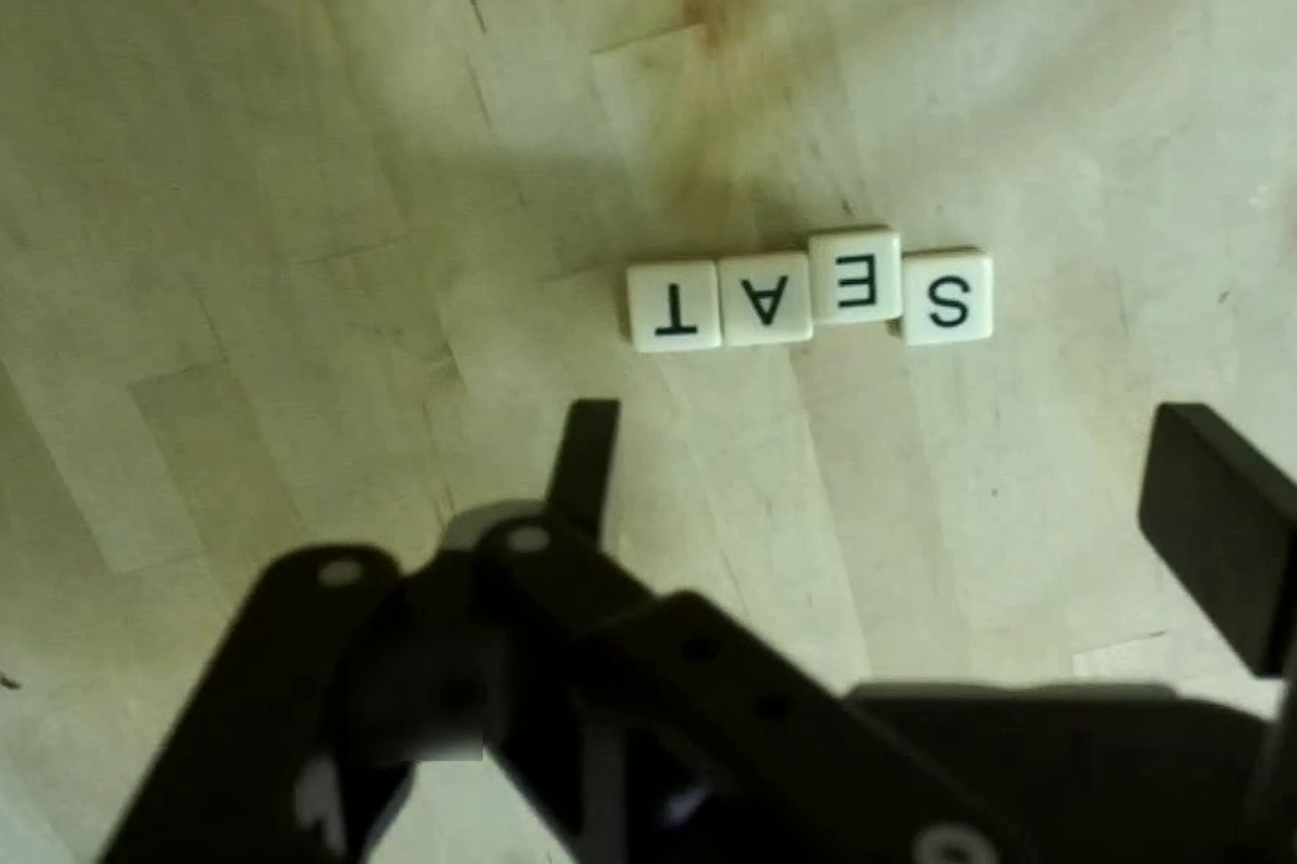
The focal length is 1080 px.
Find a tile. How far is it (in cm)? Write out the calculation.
Location: (764, 280)
Endpoints: (762, 255), (769, 343)
Size in pixels = √((769 - 762)² + (343 - 255)²) = 88 px
Real size ≈ 1.9 cm
Distance from the camera = focal length × real size / size in pixels = 1080 × 1.9 / 88 = 23.3 cm
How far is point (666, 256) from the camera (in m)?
0.23
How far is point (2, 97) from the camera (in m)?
0.21
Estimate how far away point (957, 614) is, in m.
0.26
